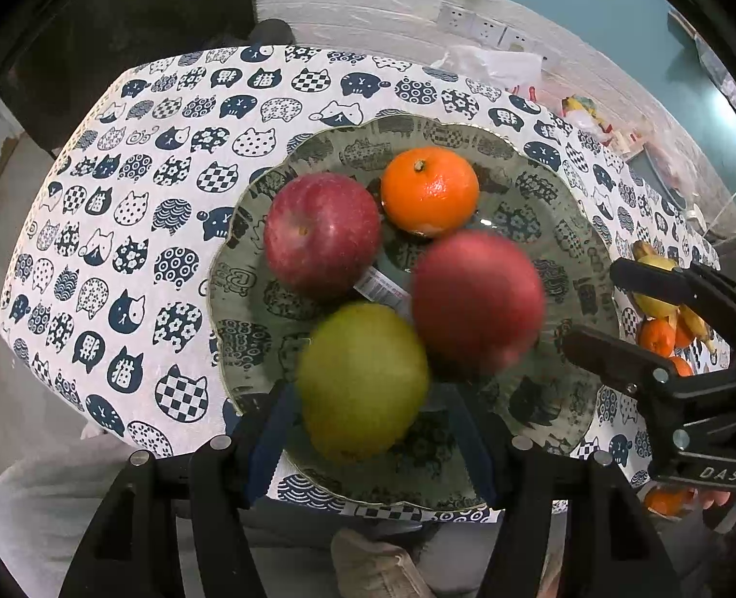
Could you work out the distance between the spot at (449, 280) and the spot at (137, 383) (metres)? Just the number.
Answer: 0.202
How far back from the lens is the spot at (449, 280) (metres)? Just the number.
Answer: 0.130
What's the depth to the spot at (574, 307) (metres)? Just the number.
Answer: 0.174
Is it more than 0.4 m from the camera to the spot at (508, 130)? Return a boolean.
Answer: False
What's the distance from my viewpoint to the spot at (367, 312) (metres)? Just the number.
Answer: 0.137
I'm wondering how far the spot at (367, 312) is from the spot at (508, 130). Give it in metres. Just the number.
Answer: 0.246
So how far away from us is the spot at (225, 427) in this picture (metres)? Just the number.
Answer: 0.150
